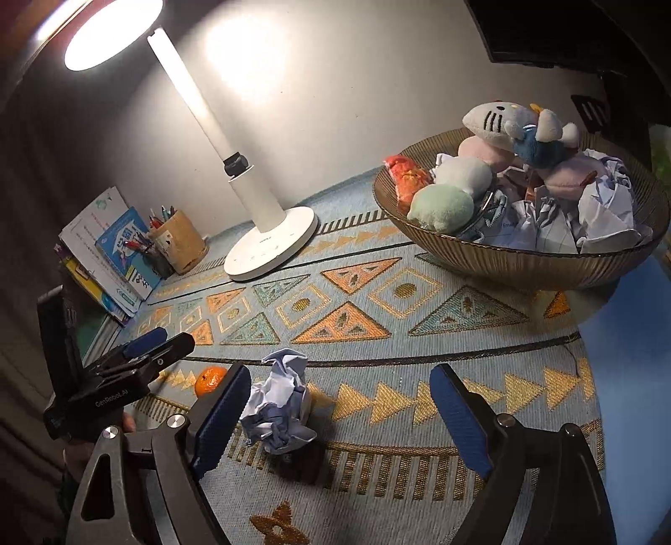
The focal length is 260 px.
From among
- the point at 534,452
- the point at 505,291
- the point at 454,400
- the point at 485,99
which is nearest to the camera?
the point at 534,452

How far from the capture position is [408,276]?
21.6cm

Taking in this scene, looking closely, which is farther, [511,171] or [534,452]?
[511,171]

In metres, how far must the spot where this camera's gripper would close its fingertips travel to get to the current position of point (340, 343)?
0.068

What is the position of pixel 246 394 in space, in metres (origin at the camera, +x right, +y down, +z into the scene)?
(-0.040, 0.042, 0.102)

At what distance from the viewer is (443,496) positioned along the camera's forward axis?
0.309ft

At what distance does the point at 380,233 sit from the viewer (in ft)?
0.919

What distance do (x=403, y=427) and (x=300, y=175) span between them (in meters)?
0.389

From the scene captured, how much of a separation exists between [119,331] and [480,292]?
2.482 ft

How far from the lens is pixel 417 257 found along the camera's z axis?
0.229 m

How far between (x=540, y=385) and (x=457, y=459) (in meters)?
0.064

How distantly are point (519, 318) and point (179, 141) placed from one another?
575 mm

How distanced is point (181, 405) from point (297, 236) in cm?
24.5

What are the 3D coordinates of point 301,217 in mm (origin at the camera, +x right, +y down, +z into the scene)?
(-54, -115, 361)

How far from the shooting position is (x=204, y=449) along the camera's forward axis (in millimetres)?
61

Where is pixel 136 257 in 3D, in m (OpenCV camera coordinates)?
(-0.520, -0.103, 0.509)

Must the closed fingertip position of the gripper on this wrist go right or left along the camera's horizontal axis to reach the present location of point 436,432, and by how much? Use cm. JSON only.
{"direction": "right", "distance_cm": 5.3}

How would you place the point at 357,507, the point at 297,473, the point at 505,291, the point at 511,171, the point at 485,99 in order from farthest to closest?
the point at 485,99
the point at 511,171
the point at 505,291
the point at 297,473
the point at 357,507

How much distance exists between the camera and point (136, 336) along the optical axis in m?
0.401

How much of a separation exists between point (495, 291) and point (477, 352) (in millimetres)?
54

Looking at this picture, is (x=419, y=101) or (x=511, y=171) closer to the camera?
(x=511, y=171)

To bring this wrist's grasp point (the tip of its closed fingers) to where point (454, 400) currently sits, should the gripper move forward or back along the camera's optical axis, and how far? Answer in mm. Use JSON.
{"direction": "back", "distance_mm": 45}

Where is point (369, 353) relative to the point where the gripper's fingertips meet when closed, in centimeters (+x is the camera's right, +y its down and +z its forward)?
(2.0, 0.4, 5.0)

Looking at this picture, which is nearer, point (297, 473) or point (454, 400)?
point (454, 400)

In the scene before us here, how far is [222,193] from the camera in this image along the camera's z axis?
17.37 inches

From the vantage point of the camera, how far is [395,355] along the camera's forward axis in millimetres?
170

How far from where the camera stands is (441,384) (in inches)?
3.86
